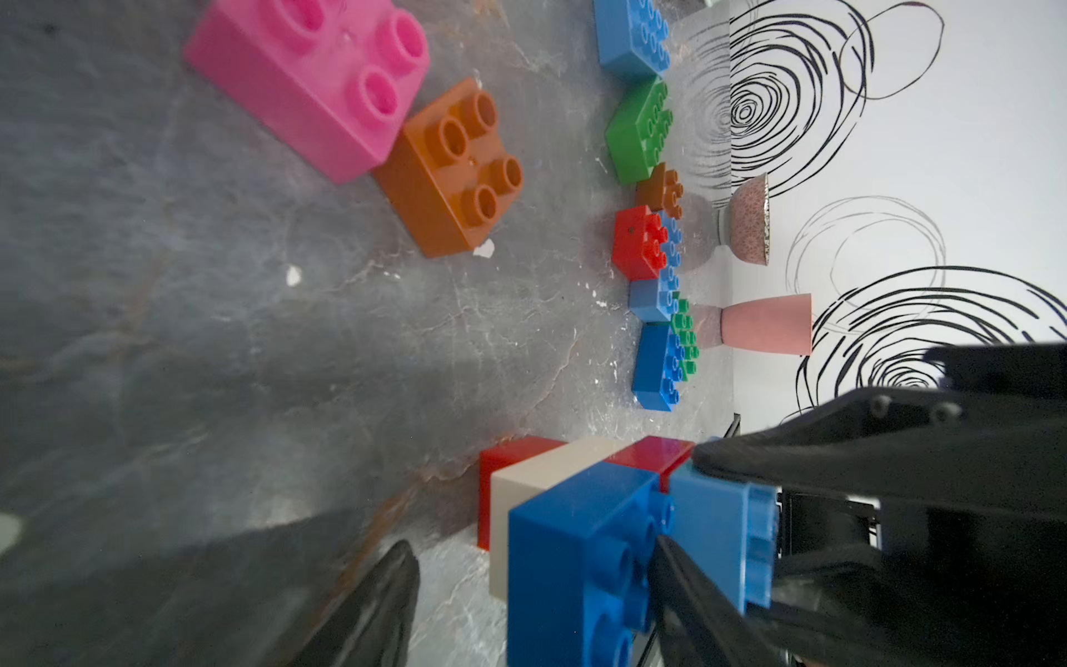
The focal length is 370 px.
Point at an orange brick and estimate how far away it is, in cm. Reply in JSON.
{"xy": [450, 177], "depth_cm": 9.3}
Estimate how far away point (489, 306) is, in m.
0.134
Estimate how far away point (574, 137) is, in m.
0.186
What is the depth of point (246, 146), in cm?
7.4
